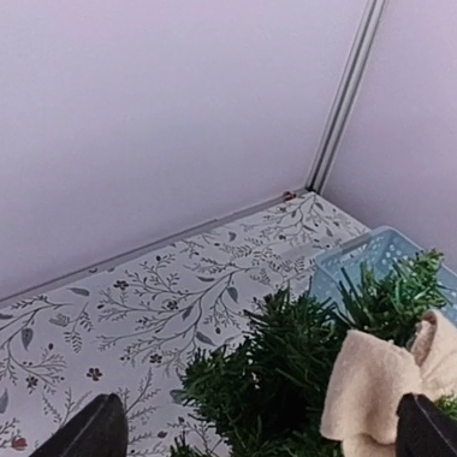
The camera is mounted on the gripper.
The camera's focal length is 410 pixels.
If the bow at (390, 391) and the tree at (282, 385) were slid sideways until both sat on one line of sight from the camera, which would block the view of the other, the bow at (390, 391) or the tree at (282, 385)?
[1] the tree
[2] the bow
[2] the bow
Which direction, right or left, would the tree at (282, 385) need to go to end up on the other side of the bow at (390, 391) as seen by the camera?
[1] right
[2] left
[1] right
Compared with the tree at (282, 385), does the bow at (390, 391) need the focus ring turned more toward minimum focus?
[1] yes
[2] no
[1] yes
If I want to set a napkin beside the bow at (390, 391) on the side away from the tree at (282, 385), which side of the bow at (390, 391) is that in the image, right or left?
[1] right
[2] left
[1] right
